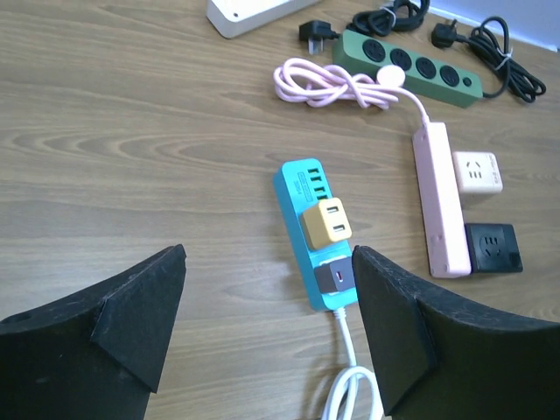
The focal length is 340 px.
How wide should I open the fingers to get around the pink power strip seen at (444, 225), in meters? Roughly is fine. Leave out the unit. 0.04
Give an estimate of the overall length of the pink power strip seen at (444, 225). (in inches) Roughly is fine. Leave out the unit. 8
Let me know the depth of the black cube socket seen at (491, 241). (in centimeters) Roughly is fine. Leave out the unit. 39
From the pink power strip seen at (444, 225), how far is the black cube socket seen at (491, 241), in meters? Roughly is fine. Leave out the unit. 0.06
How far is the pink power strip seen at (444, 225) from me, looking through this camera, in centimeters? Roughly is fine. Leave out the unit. 40
